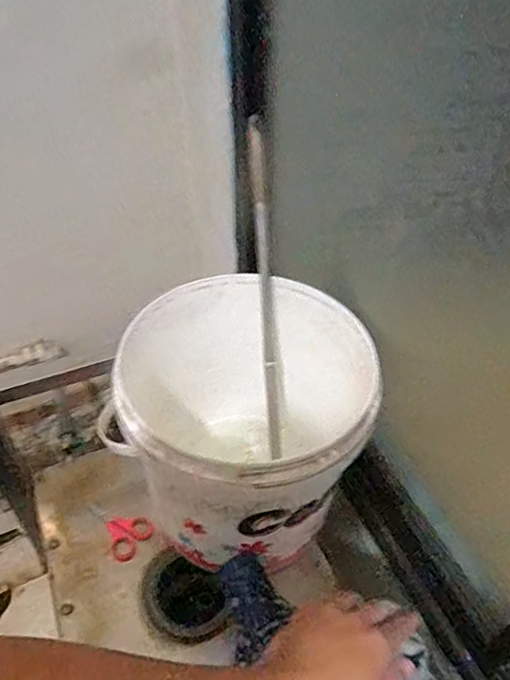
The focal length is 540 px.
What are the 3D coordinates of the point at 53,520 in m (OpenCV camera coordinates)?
(-0.296, 0.265, 0.793)

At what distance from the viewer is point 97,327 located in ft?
3.874

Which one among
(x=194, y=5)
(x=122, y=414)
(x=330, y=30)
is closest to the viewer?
(x=122, y=414)

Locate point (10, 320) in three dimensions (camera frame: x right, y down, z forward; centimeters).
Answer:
(-48.7, -3.9, 107.1)

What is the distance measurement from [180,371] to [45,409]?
581 mm

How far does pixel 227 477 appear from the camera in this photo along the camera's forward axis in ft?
1.735

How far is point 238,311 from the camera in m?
0.771

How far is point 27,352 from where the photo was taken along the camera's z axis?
3.753 feet

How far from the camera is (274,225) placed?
809 mm

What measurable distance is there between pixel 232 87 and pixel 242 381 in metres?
0.450

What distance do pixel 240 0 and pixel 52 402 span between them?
925 millimetres

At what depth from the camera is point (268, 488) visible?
548 millimetres

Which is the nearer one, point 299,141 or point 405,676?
point 405,676

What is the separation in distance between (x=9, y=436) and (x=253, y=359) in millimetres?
739

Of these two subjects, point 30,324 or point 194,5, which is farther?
point 30,324

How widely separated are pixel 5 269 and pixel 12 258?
5.2 centimetres

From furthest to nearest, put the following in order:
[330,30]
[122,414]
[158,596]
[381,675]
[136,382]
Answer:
[136,382], [158,596], [330,30], [122,414], [381,675]

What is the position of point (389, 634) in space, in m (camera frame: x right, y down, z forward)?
(0.114, 0.249, 0.455)

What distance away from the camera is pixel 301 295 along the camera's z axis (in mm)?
727

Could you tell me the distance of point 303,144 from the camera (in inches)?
30.43

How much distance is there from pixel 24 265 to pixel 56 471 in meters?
0.434

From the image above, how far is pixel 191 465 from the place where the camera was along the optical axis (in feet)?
1.781

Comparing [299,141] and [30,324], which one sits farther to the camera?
[30,324]
